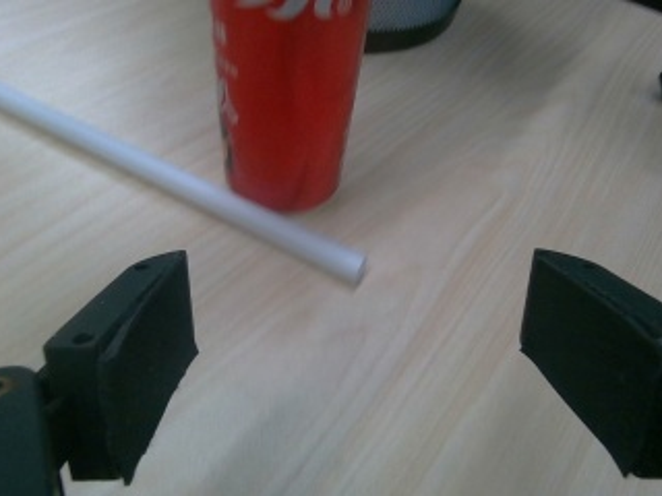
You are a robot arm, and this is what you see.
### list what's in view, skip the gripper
red can, white rod, dark mesh object, wood-grain tabletop, bit of something black at the right edge

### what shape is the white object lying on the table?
It's a long, straight, thin rod.

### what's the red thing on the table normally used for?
holding a drink

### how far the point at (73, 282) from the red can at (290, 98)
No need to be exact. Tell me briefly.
That's roughly 12 cm.

